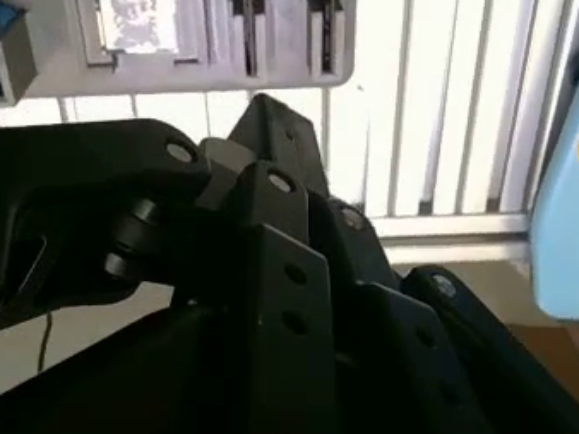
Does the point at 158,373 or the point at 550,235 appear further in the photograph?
the point at 550,235

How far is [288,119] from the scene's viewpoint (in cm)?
15.2

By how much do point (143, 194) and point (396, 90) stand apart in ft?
0.899

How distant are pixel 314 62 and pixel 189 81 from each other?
66 mm

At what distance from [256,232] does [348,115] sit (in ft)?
0.909

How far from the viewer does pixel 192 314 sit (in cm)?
8.8

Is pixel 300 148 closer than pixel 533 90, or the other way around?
pixel 300 148

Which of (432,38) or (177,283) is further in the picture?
(432,38)

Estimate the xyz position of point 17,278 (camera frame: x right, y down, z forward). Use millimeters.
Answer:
(-37, 8, 90)

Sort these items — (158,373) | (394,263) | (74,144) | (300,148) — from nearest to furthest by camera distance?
1. (158,373)
2. (74,144)
3. (300,148)
4. (394,263)

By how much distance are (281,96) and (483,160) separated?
0.121 metres

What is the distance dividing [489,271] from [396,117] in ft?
0.556

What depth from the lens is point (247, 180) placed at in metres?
0.115

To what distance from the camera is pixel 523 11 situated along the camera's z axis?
0.335 m

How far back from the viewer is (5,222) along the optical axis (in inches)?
3.09

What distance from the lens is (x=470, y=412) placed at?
0.273 ft

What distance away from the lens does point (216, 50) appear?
0.325 m

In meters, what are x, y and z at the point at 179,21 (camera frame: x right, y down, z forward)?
(-0.052, -0.092, 0.310)

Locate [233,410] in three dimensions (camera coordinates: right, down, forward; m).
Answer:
(-0.006, 0.019, 0.069)

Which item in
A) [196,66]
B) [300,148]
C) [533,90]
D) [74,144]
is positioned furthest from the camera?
[533,90]

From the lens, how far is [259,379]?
72 millimetres

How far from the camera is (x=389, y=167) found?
0.387 metres

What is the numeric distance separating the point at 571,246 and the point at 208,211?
322mm
